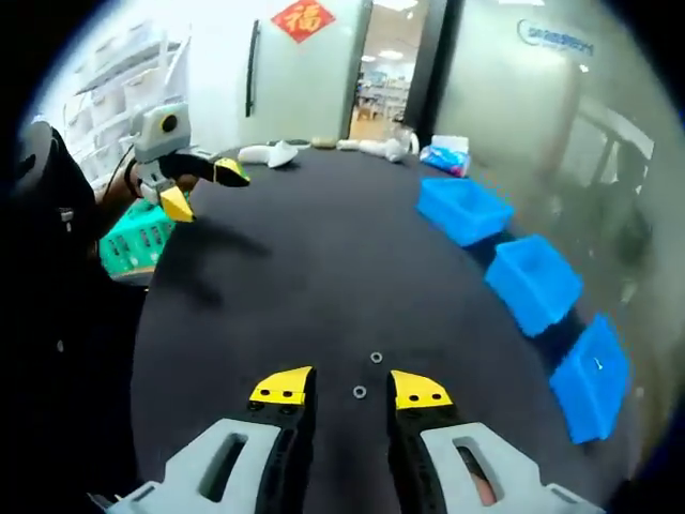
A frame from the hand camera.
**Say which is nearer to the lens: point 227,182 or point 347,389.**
Point 347,389

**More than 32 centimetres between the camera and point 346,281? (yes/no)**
No

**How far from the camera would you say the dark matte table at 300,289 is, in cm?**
21.6 centimetres

